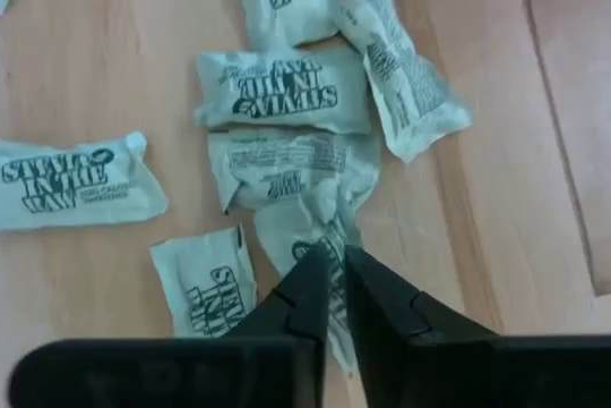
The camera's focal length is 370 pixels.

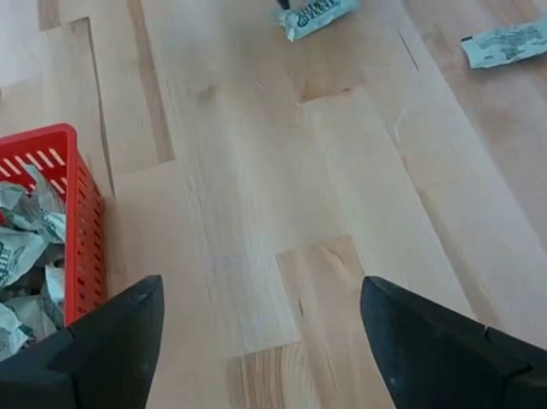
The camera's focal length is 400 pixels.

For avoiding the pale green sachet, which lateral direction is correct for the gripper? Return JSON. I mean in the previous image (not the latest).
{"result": "right"}
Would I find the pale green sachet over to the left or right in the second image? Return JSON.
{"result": "right"}
